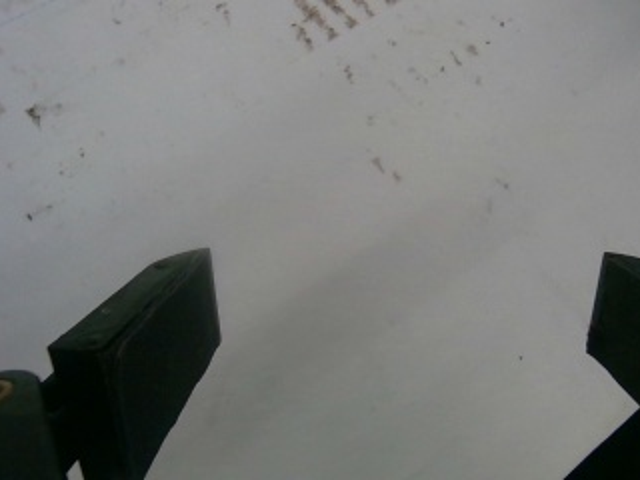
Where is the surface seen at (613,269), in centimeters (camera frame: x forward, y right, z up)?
(8.1, 5.8, -0.6)

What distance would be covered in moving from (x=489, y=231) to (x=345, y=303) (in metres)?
0.074

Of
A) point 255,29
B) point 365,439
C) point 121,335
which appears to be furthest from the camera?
point 255,29

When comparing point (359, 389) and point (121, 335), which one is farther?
point (359, 389)

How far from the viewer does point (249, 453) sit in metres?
0.174

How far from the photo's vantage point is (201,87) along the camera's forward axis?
0.192m

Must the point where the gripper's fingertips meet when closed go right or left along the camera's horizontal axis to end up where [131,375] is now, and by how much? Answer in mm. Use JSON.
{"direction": "left", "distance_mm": 48}

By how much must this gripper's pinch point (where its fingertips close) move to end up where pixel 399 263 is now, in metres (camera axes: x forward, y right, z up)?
(0.077, 0.015, -0.003)

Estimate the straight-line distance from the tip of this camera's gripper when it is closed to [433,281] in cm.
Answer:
8.4

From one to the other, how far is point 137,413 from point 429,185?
157 millimetres

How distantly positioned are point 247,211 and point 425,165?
82 mm

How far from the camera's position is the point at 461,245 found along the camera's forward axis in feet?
0.629

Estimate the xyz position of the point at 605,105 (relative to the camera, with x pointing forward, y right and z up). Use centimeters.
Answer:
(20.7, 14.4, 6.9)

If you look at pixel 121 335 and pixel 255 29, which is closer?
pixel 121 335

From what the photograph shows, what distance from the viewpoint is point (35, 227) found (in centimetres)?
18.0

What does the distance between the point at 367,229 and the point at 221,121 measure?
7.9 centimetres

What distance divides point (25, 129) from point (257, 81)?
9.5cm

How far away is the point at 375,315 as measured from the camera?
185 mm

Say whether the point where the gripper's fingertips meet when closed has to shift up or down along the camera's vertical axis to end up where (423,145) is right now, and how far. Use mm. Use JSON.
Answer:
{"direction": "up", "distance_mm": 50}

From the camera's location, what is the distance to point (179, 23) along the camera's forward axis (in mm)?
196

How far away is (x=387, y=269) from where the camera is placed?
0.616 feet

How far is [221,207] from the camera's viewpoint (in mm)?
186

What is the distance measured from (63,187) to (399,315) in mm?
148

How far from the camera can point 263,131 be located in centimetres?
19.2

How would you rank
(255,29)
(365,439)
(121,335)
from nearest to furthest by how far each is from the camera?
(121,335), (365,439), (255,29)

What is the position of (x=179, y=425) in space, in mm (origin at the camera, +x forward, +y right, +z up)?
(173, -55, -72)
